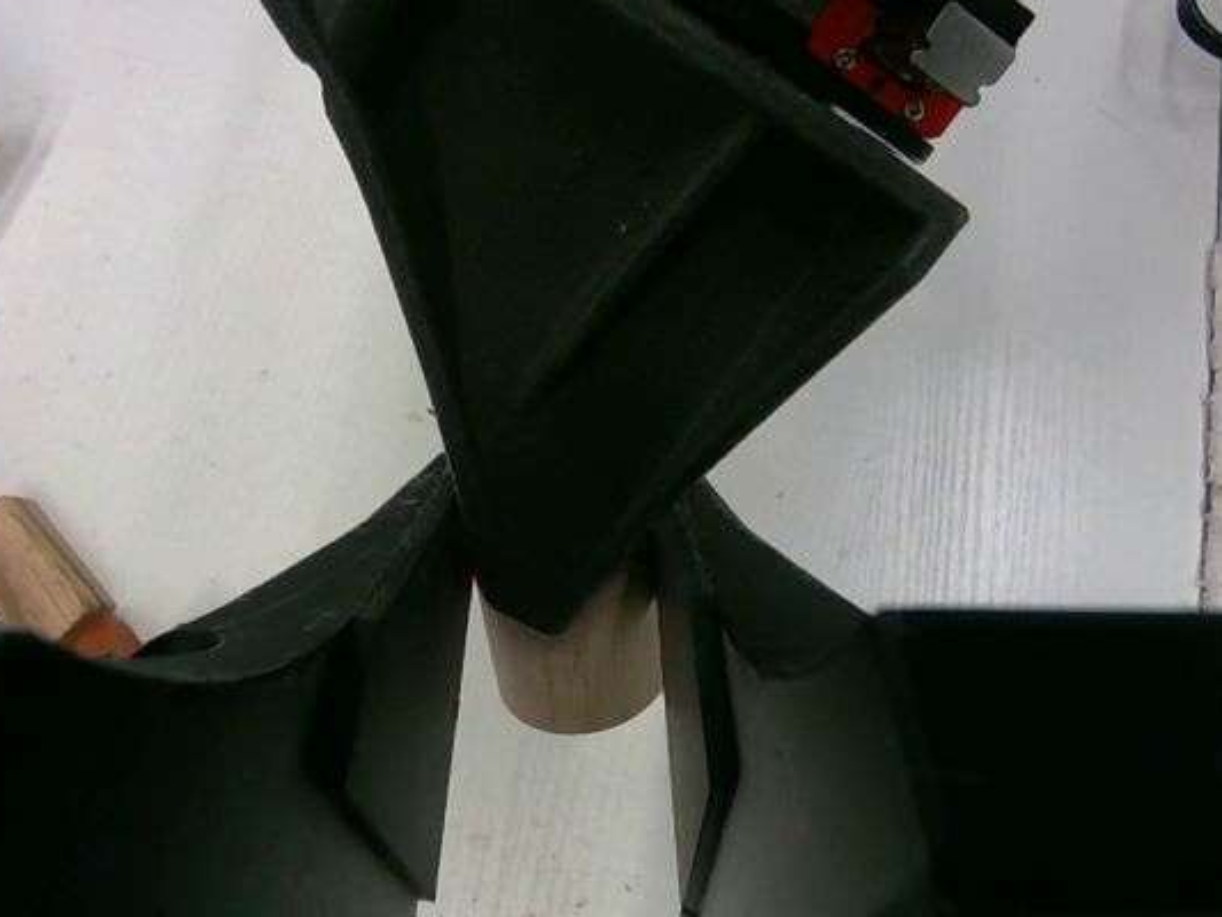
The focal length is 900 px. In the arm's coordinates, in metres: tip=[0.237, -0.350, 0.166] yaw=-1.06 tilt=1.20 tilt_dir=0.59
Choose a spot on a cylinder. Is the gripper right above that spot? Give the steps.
Cylinder: pixel (569, 670)
Where the gripper would land: (556, 521)
Gap right in the image ≈ 0.004 m
Gap up in the image ≈ -0.023 m
Image right, in the arm's axes = (cos(yaw), sin(yaw)) = (cos(-1.06), sin(-1.06)) = (0.489, -0.872)
Image up, in the arm's axes = (-sin(yaw), cos(yaw)) = (0.872, 0.489)
Move = gap right × image right + gap up × image up = 0.004 × (0.489, -0.872) + (-0.023) × (0.872, 0.489) = (-0.018, -0.015) m
Target = tip + move = (0.237, -0.350) + (-0.018, -0.015) = (0.219, -0.365) m
Distance to move = √((-0.018)² + (-0.015)²) = 0.023 m
Lined up (within 0.02 m)? 0.023 ≥ 0.02, so no
